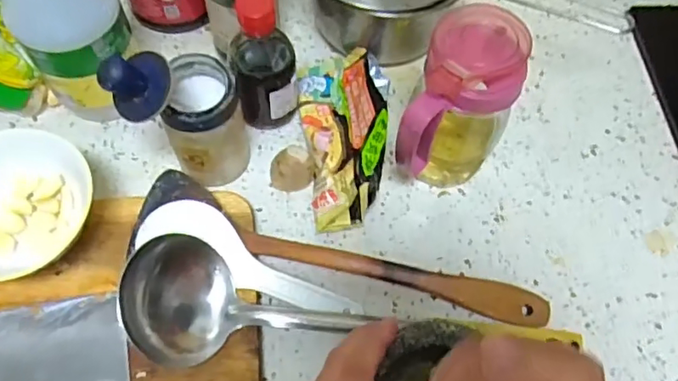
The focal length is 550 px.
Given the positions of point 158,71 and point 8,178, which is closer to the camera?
point 158,71

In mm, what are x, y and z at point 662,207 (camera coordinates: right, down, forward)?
(310, 16, 528)

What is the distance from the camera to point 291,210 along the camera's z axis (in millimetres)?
503

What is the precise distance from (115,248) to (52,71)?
16.3 cm

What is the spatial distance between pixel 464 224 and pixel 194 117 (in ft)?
0.845

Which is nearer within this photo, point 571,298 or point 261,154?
point 571,298

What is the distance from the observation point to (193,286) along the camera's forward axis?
0.408 m

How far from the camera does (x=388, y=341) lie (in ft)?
1.084

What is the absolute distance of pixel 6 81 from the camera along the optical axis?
50.8 centimetres

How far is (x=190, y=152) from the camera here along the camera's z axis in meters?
0.456

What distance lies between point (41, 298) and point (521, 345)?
0.373 metres

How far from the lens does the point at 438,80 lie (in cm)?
39.1

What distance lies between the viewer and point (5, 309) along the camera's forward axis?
0.429 m

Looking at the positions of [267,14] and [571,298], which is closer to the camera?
[267,14]

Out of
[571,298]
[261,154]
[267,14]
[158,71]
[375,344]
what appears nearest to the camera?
[375,344]

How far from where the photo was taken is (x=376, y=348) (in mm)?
326

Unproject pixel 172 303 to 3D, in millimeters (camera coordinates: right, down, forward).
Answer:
(-119, 80, 393)

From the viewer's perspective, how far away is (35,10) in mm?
433

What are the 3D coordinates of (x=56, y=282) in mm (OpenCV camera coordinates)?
(-227, 74, 443)

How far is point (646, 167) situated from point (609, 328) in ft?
0.576

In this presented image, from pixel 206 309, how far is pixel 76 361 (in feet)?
0.343

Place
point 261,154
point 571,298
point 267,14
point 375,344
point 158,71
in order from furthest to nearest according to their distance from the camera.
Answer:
point 261,154
point 571,298
point 267,14
point 158,71
point 375,344

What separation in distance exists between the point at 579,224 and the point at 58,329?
45.4cm
